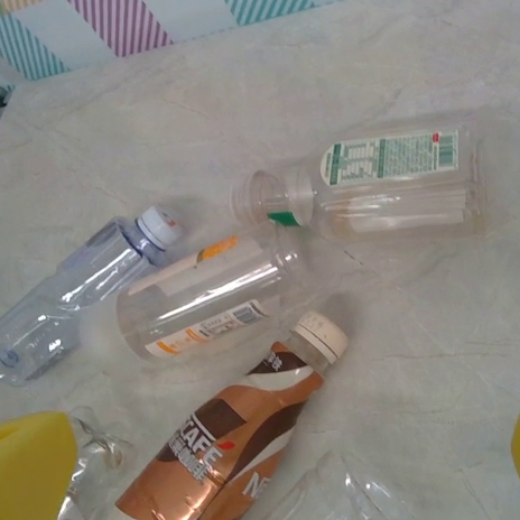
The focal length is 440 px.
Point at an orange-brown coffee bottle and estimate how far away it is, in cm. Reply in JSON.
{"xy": [219, 461], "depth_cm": 22.4}
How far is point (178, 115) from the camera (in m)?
0.431
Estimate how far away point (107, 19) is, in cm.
49.0
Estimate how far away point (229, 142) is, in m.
0.388
